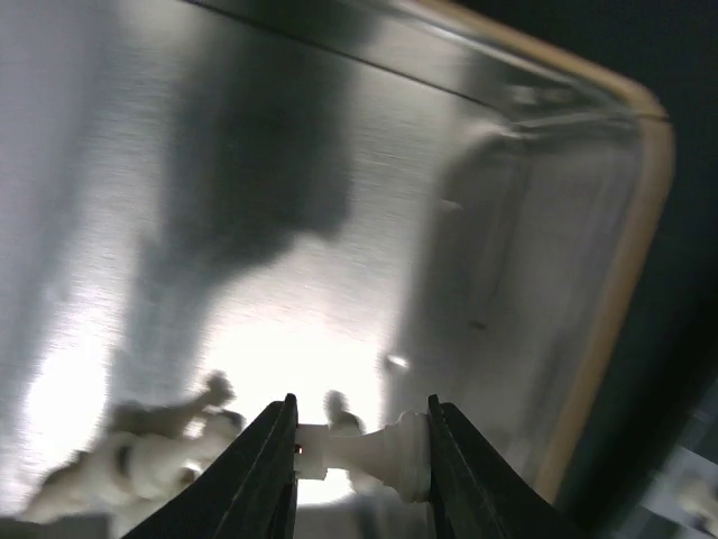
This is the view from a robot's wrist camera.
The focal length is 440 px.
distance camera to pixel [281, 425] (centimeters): 8
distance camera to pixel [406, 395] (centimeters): 16
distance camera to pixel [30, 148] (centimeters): 11
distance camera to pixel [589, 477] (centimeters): 20
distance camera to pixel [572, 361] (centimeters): 18
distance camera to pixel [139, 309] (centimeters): 13
